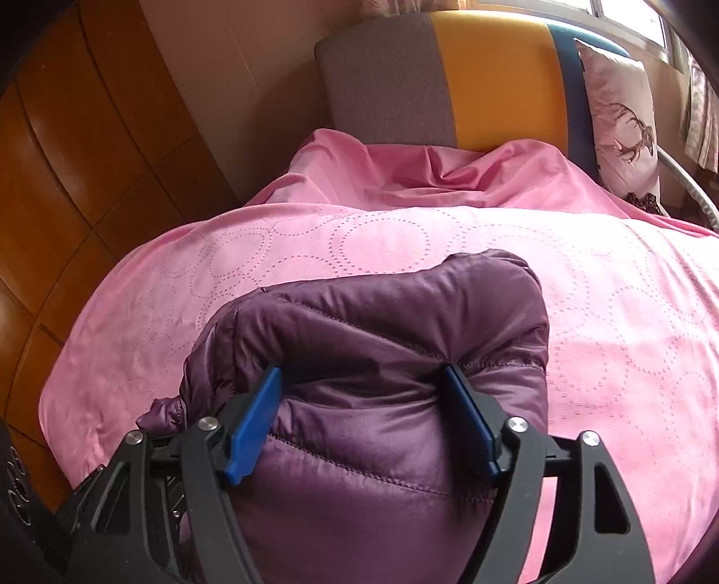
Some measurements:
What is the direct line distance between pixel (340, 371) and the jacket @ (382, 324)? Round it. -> 3 centimetres.
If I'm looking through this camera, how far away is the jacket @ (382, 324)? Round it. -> 12 centimetres.
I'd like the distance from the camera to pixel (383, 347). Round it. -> 12 centimetres.
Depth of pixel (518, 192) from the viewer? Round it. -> 55 centimetres.
